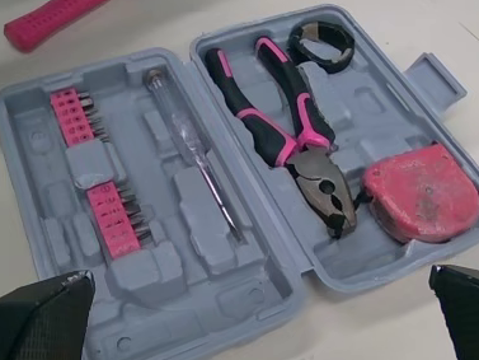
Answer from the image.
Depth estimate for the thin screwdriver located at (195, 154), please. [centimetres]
About 29.9cm
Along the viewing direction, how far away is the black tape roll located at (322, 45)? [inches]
About 14.1in
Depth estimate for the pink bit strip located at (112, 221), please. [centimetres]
About 27.2cm
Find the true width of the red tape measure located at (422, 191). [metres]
About 0.060m
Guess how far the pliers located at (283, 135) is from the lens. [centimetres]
About 30.2cm
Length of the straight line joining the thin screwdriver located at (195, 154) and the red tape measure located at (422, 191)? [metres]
About 0.133m
